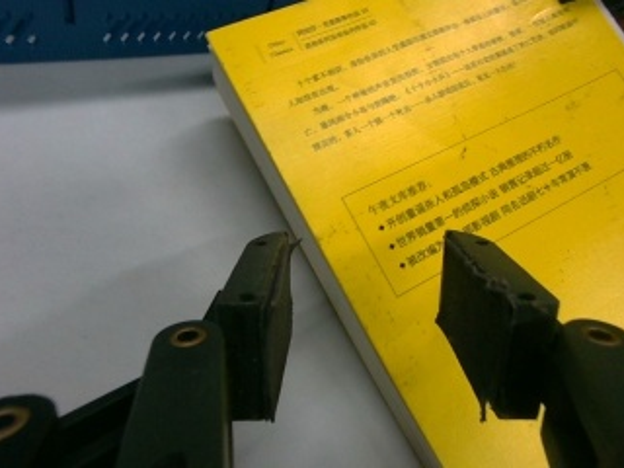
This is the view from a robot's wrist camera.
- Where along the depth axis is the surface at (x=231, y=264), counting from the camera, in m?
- about 0.141 meters
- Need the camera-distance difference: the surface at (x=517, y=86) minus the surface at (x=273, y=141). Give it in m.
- about 0.026 meters
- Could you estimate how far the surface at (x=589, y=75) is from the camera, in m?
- about 0.155 meters
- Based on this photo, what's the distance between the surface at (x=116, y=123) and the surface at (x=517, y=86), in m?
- about 0.146 meters
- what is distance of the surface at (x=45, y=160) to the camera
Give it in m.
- about 0.139 meters
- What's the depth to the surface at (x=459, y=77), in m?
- about 0.145 meters
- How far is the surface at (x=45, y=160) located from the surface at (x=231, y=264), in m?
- about 0.068 meters
